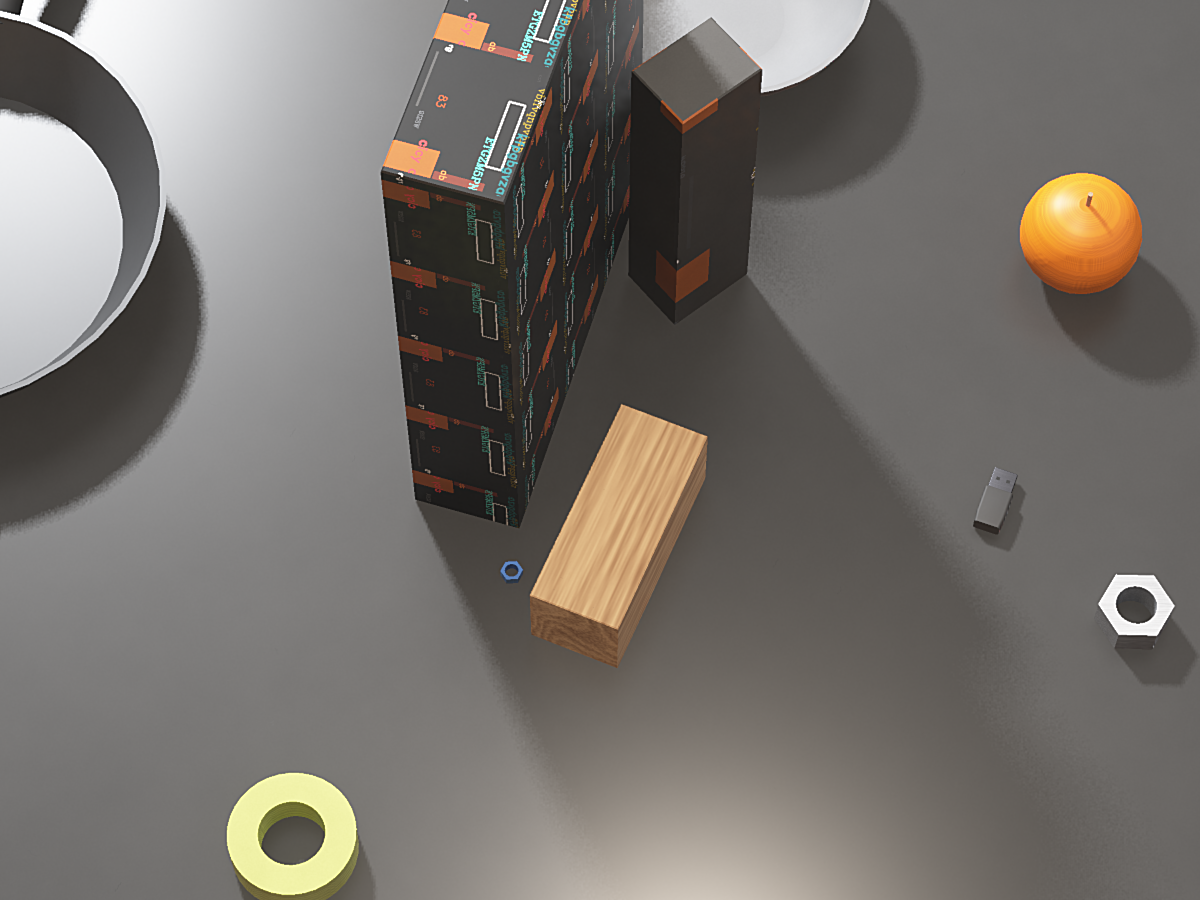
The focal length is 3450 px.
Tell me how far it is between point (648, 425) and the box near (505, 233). About 0.25 m.
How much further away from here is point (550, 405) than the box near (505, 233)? About 0.25 m.
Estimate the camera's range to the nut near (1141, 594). About 1.69 m.
